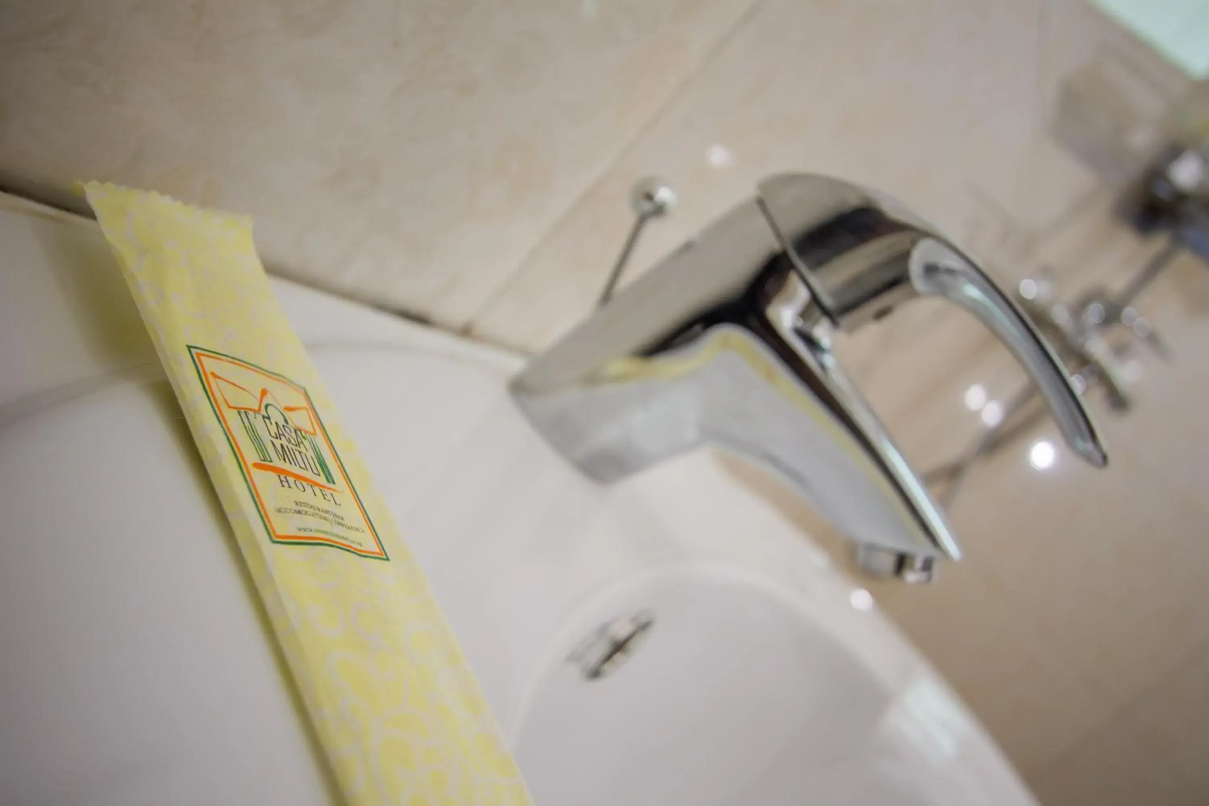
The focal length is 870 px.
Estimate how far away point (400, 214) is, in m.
0.300
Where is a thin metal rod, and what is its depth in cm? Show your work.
Pixel: (623, 259)
Edges: (599, 307), (645, 214)
Apparent size = √((645 - 599)² + (307 - 214)²) = 104 px
True size ≈ 4.1 cm
Depth = focal length × true size / apparent size = 870 × 4.1 / 104 = 34.3 cm
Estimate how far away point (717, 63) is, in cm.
33.3
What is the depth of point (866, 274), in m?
0.264
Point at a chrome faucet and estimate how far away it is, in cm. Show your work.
Pixel: (782, 363)
Edges: (531, 363), (1063, 368)
Apparent size = √((1063 - 531)² + (368 - 363)²) = 532 px
True size ≈ 17.3 cm
Depth = focal length × true size / apparent size = 870 × 17.3 / 532 = 28.3 cm
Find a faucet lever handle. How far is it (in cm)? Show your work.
Pixel: (1012, 333)
Edges: (923, 241), (1106, 463)
Apparent size = √((1106 - 923)² + (463 - 241)²) = 288 px
True size ≈ 9.0 cm
Depth = focal length × true size / apparent size = 870 × 9.0 / 288 = 27.2 cm
